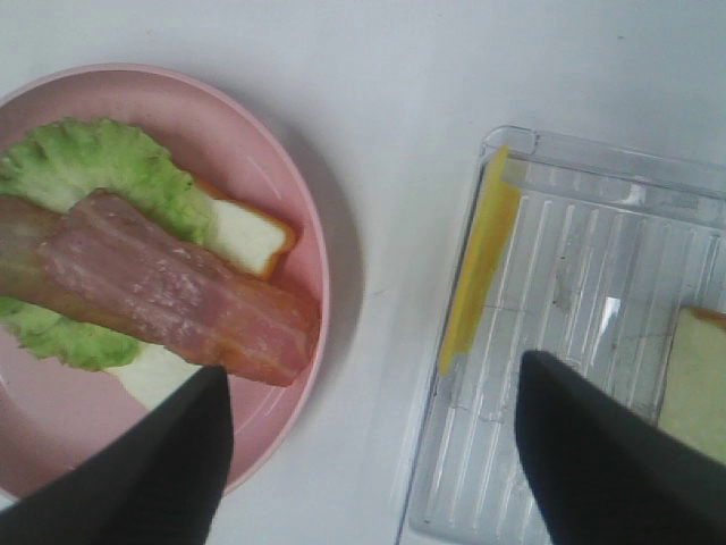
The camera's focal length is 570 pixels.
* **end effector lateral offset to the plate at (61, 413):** left: 14.7 centimetres
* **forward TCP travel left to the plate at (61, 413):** 13.8 centimetres
